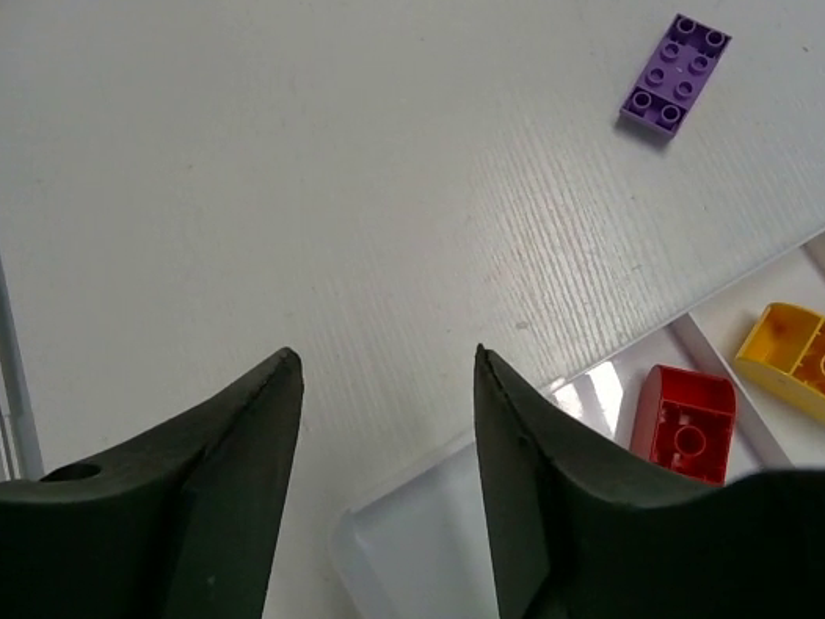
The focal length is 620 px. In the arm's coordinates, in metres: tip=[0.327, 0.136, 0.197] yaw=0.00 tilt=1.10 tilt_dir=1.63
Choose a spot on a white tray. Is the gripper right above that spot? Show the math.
White tray: pixel (410, 549)
Spot straight below the gripper: (438, 396)
Error right in the image ~ -0.015 m
Error up in the image ~ -0.077 m
Image right, in the arm's axes = (cos(yaw), sin(yaw)) = (cos(0.00), sin(0.00)) = (1.000, 0.000)
Image up, in the arm's axes = (-sin(yaw), cos(yaw)) = (0.000, 1.000)
Move = error right * image right + error up * image up = -0.015 * (1.000, 0.000) + (-0.077) * (0.000, 1.000) = (-0.015, -0.077) m
New position = tip + move = (0.327, 0.136) + (-0.015, -0.077) = (0.312, 0.059) m
Distance to move = sqrt((-0.015)**2 + (-0.077)**2) = 0.078 m
Lined up (within 0.02 m)? 0.078 >= 0.02, so no
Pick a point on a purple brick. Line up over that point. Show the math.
Purple brick: pixel (672, 82)
Spot straight below the gripper: (438, 396)
Error right in the image ~ 0.124 m
Error up in the image ~ 0.162 m
Image right, in the arm's axes = (cos(yaw), sin(yaw)) = (cos(0.00), sin(0.00)) = (1.000, 0.000)
Image up, in the arm's axes = (-sin(yaw), cos(yaw)) = (0.000, 1.000)
Move = error right * image right + error up * image up = 0.124 * (1.000, 0.000) + 0.162 * (0.000, 1.000) = (0.124, 0.162) m
New position = tip + move = (0.327, 0.136) + (0.124, 0.162) = (0.451, 0.298) m
Distance to move = sqrt(0.124**2 + 0.162**2) = 0.204 m
Lined up before the move (within 0.02 m)? 0.204 >= 0.02, so no
